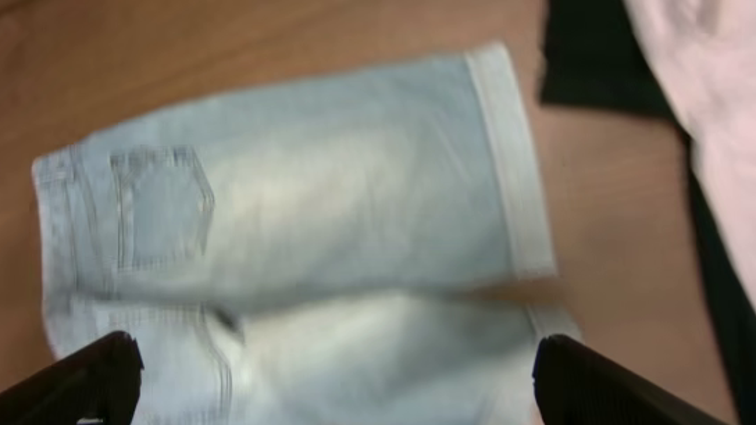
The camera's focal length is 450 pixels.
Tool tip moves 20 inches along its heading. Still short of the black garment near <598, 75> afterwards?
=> no
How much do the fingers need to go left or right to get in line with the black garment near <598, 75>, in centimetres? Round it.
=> right 22
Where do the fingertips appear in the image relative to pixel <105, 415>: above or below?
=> above
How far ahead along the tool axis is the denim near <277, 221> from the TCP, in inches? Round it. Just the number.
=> 13
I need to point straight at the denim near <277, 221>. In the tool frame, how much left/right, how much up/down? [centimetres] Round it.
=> left 6, down 15
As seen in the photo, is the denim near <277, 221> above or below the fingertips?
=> above
